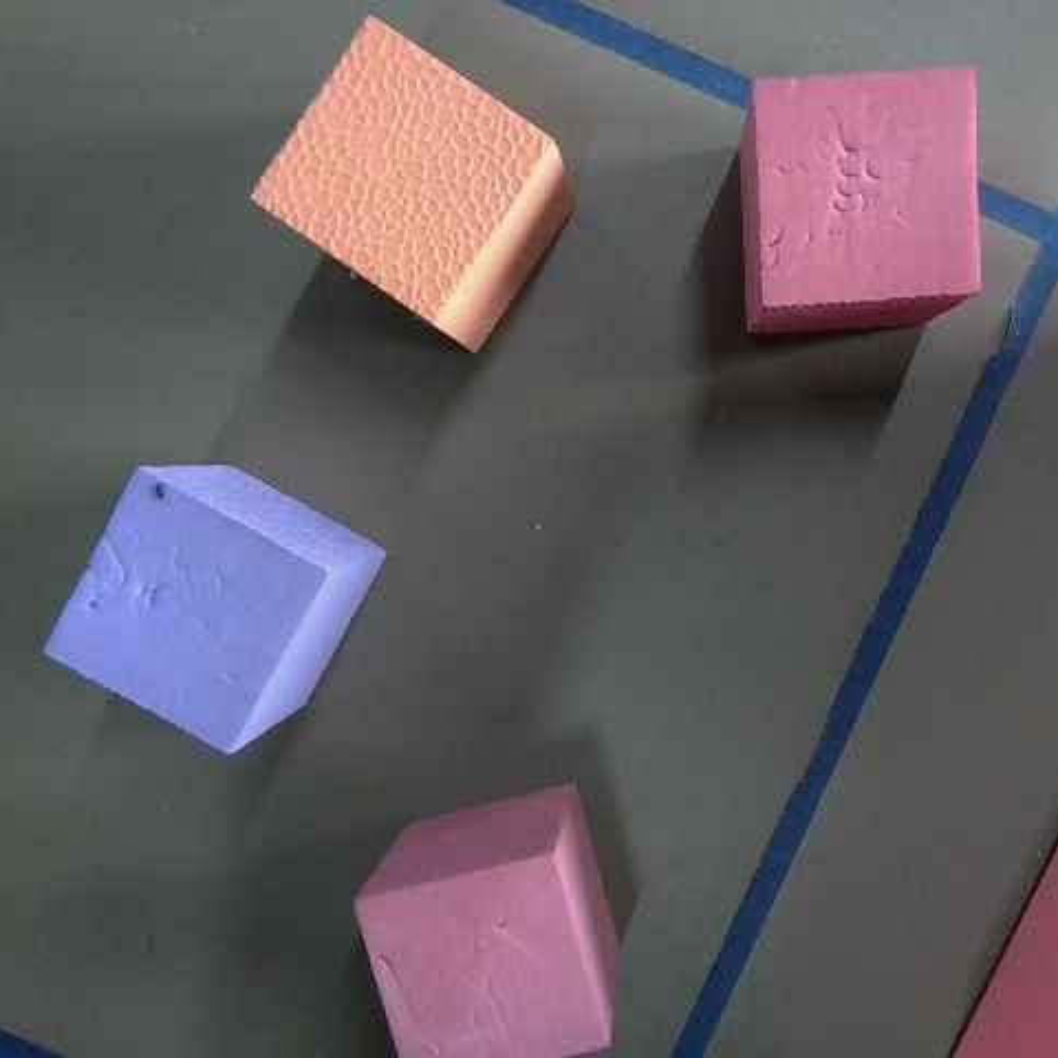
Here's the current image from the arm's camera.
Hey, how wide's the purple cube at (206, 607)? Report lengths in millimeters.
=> 77 mm
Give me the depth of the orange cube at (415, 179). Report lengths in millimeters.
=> 275 mm
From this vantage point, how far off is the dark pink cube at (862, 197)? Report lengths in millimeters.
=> 277 mm
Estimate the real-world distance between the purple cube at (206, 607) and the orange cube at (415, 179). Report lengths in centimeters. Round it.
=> 13 cm
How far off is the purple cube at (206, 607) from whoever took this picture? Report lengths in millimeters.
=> 283 mm
